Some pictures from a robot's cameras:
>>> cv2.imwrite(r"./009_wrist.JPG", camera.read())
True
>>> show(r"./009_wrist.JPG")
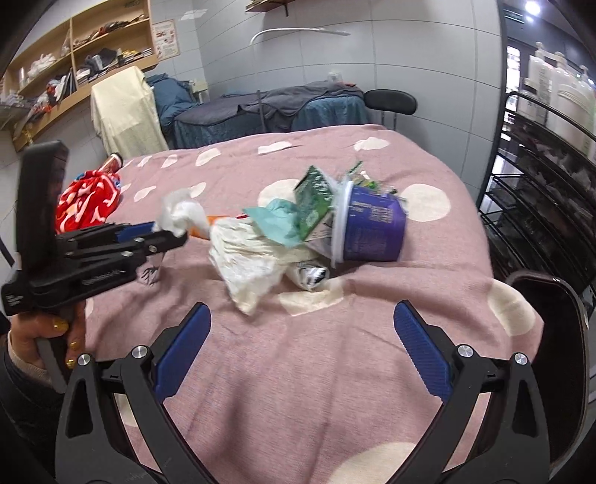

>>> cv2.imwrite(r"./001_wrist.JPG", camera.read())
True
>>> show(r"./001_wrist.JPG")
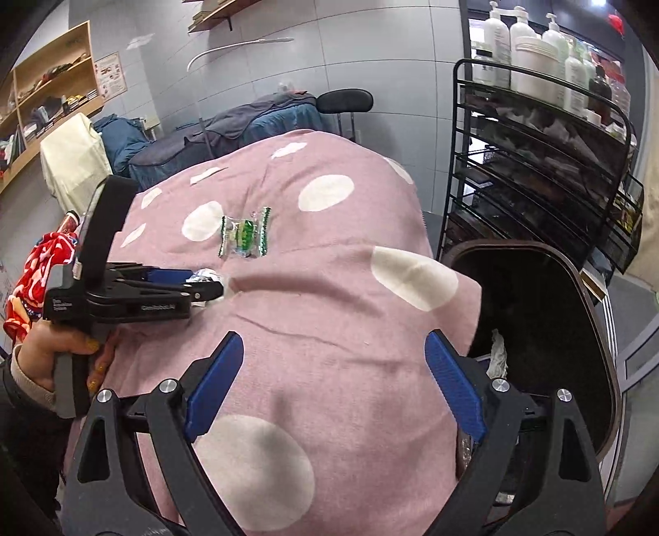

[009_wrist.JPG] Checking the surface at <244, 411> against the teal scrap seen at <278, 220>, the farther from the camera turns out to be the teal scrap seen at <278, 220>.
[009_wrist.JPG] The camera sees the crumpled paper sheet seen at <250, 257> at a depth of 18.5cm.
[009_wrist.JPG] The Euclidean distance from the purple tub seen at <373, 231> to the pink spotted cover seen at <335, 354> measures 10.3cm.
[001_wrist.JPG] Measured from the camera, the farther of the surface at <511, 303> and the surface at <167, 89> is the surface at <167, 89>.
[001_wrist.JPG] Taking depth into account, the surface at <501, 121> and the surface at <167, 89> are 283.1cm apart.
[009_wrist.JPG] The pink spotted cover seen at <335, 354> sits 13.6cm from the camera.
